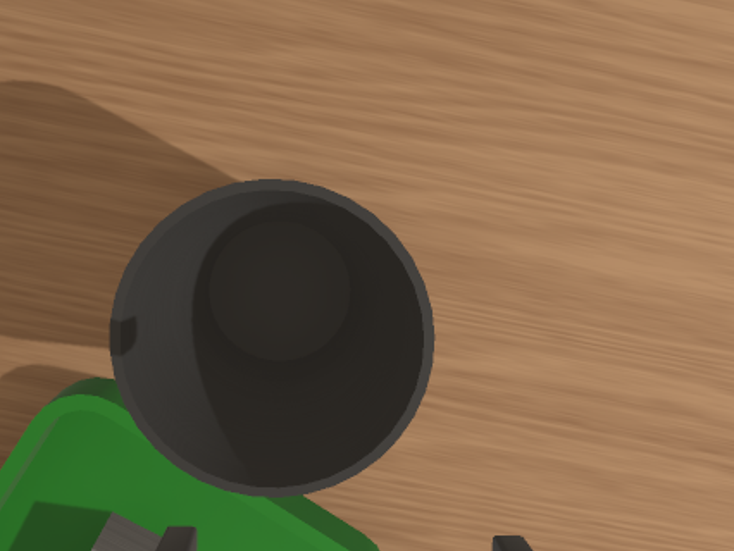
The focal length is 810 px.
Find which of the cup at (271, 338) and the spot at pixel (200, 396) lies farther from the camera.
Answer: The cup at (271, 338).
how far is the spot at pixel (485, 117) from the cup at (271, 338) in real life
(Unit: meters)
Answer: 0.123 meters.
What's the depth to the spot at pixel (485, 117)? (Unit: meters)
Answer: 0.332 meters.
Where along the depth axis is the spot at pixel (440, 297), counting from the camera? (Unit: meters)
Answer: 0.339 meters.
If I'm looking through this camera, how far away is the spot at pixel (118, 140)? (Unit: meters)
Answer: 0.320 meters.
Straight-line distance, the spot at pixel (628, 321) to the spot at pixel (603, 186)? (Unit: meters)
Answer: 0.057 meters.
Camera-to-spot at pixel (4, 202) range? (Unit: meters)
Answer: 0.319 meters.
